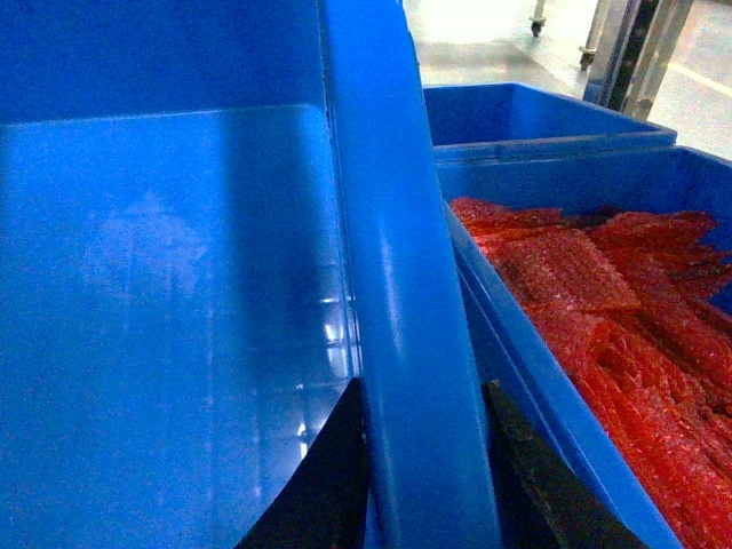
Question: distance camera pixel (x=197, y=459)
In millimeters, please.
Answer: Approximately 209 millimeters

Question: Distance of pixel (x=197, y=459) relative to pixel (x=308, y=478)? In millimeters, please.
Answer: Approximately 163 millimeters

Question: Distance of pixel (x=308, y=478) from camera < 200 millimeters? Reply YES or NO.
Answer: YES

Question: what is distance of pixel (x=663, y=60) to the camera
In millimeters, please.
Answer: Approximately 750 millimeters

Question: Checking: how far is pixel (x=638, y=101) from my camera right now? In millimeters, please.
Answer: Approximately 794 millimeters

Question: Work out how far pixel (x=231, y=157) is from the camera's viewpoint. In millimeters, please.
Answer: Approximately 268 millimeters

